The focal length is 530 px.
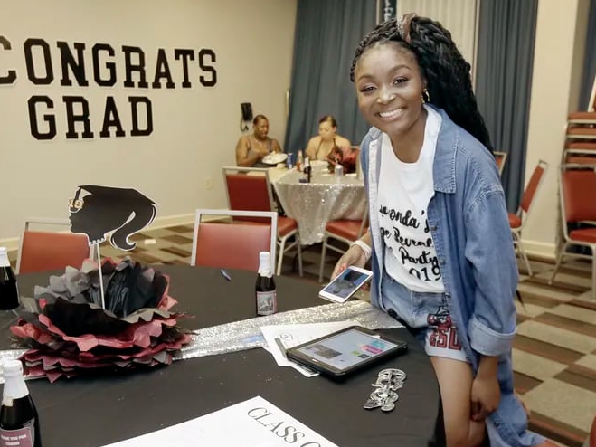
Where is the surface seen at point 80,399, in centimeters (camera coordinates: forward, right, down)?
(101, -41, 33)

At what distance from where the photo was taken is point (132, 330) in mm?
1136

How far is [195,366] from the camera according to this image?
1140 millimetres

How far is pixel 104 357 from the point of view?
1093 millimetres

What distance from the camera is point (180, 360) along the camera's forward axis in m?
1.16

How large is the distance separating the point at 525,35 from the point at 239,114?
10.5 ft

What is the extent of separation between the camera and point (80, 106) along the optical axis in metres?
5.04

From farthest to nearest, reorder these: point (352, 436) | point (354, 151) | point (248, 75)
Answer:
point (248, 75), point (354, 151), point (352, 436)

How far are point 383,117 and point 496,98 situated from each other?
3.97 meters

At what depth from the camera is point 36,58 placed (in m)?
4.73

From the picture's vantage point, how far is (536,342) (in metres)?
2.89

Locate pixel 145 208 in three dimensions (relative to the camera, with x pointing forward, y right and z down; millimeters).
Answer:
(1191, -338, -33)

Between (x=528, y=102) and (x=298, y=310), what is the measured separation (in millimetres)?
3969

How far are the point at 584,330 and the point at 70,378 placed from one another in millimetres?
2895

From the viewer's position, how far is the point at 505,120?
187 inches

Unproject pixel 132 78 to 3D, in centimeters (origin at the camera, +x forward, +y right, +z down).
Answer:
(534, -164, -144)

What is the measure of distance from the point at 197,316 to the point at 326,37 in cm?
544

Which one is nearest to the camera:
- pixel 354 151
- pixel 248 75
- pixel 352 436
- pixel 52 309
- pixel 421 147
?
pixel 352 436

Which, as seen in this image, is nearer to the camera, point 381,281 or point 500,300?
point 500,300

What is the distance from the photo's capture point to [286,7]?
654 centimetres

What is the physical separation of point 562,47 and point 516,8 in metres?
0.61

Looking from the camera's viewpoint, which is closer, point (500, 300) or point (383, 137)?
point (500, 300)

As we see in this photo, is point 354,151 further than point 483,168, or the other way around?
point 354,151
